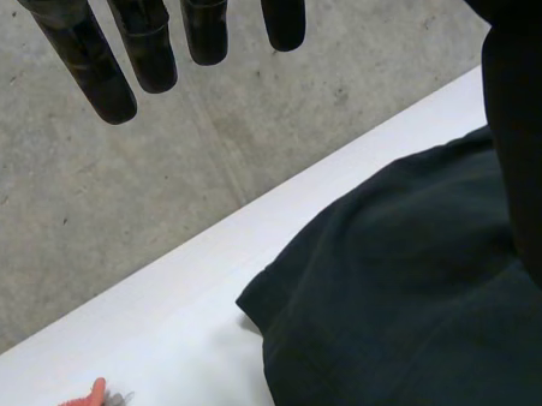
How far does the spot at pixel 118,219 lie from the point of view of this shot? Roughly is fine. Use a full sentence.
In this image, the depth of the spot at pixel 118,219 is roughly 593 millimetres.
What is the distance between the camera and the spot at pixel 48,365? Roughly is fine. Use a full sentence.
The z-distance from the camera to the spot at pixel 48,365 is 459 millimetres.
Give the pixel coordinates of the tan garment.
I can't tell, because I don't see any tan garment.
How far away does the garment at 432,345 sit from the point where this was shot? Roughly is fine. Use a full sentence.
The distance between the camera and the garment at 432,345 comes out to 225 millimetres.
